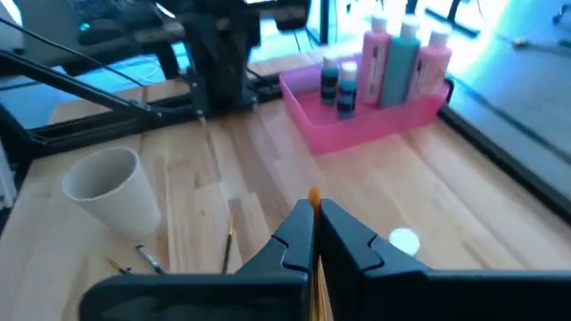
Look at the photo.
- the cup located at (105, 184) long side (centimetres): 12.0
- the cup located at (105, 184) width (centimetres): 8.1
